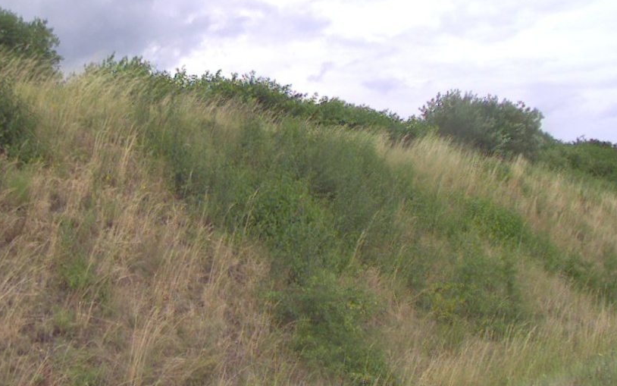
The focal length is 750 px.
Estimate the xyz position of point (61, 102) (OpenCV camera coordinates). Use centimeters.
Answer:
(-391, -140, 1159)

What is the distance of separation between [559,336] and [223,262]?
664 centimetres

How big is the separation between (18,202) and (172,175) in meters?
3.21

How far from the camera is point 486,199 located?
20.3 metres

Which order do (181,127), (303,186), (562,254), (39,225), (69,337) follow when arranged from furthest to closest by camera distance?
(562,254) > (303,186) > (181,127) > (39,225) > (69,337)

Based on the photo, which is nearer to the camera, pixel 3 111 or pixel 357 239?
pixel 3 111

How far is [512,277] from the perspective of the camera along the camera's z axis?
44.6 ft

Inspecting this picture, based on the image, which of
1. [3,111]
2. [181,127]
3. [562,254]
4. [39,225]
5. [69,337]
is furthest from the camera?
[562,254]

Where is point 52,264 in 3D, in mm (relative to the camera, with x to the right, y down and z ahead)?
(-2777, 736, 7840)

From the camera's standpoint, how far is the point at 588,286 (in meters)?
18.7

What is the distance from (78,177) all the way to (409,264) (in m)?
5.83

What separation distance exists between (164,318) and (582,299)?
37.2ft

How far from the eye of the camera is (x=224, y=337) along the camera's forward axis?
8.37m

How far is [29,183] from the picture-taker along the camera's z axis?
332 inches

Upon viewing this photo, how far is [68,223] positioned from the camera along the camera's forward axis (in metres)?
8.23

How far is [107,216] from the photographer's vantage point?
9185mm

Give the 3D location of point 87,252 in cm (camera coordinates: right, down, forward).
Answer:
(-245, 63, 809)

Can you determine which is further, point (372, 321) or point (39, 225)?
point (372, 321)

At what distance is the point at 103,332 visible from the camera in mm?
7347

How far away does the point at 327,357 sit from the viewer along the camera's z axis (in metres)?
8.91

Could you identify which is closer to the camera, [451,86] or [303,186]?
[303,186]

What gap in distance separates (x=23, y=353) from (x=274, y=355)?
3117 millimetres

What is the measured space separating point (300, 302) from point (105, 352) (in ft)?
10.8
